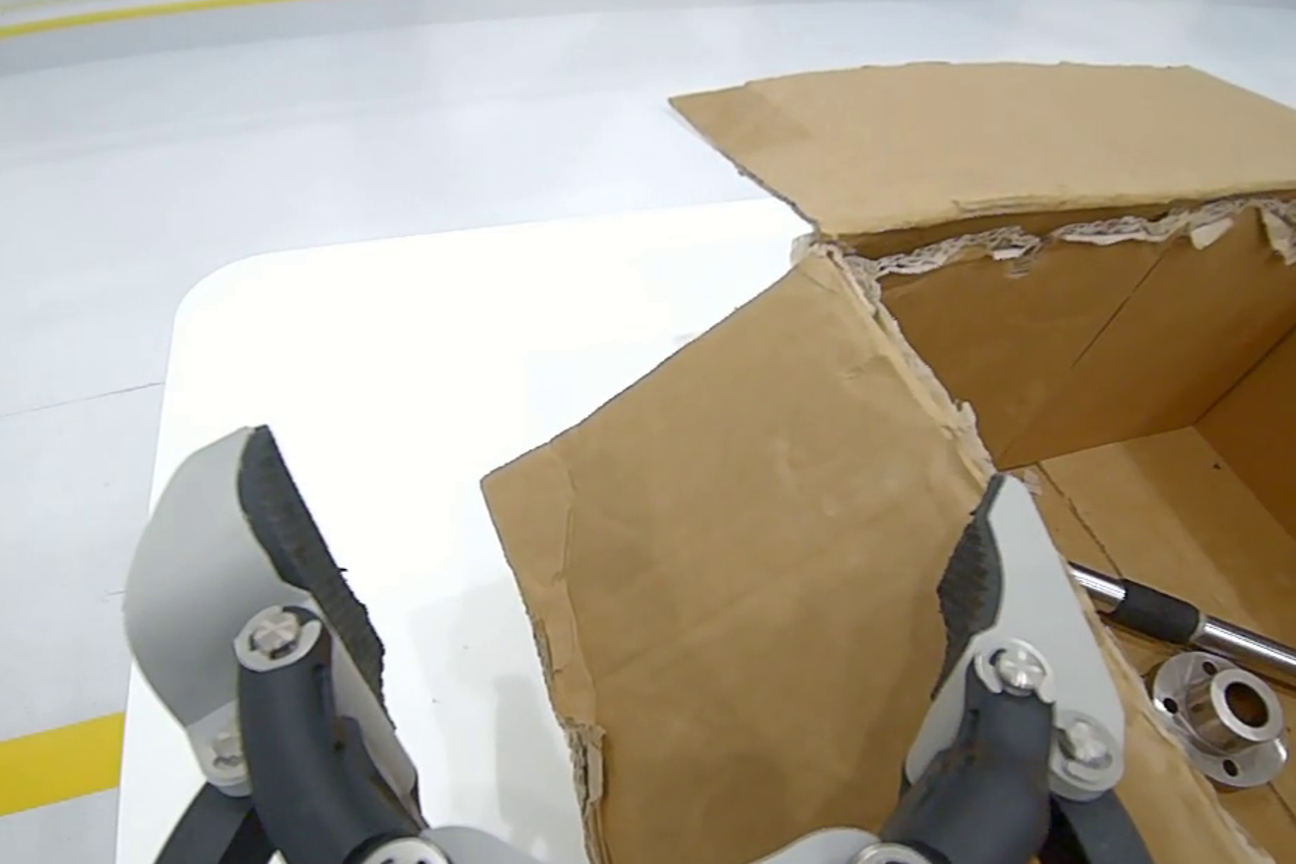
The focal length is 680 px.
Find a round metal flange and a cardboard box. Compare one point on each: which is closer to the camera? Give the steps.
Round metal flange: pixel (1226, 717), depth ~ 24.9 cm
Cardboard box: pixel (1264, 367), depth ~ 32.9 cm
Depths: 24.9 < 32.9
Closer: round metal flange
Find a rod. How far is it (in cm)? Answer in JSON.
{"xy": [1133, 604], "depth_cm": 28.3}
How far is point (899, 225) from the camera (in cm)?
18.3
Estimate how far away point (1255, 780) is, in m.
0.25
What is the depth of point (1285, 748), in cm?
25.2
